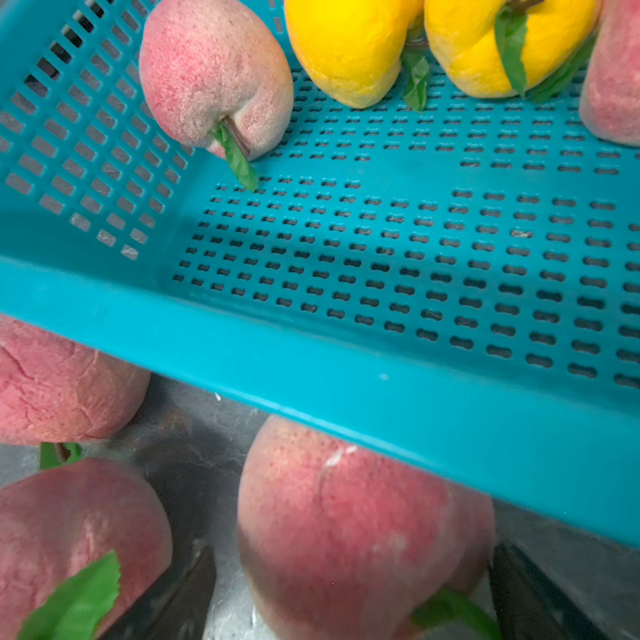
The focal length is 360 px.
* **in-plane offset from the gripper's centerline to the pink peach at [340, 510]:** left 0.3cm, up 1.8cm
